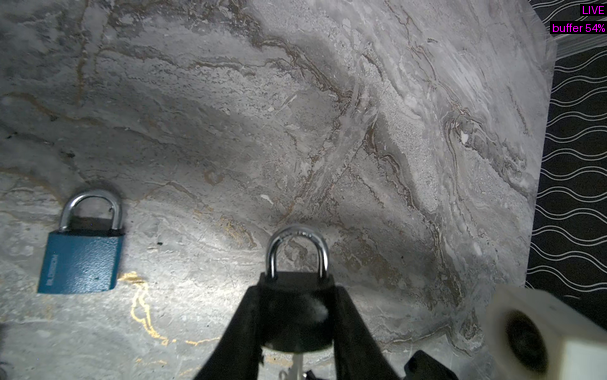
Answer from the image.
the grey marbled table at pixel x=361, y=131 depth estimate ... 25 centimeters.
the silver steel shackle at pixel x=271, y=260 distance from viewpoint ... 9 centimeters.
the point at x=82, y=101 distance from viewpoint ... 14 centimeters.
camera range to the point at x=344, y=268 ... 24 centimeters.
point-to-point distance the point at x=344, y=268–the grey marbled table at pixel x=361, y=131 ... 15 centimeters.
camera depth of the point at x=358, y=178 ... 25 centimeters.
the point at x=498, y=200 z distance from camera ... 38 centimeters.
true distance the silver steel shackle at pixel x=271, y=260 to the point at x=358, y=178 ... 18 centimeters.
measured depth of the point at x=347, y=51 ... 24 centimeters.
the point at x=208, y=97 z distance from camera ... 18 centimeters.
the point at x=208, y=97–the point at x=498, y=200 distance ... 50 centimeters.
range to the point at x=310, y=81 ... 22 centimeters.
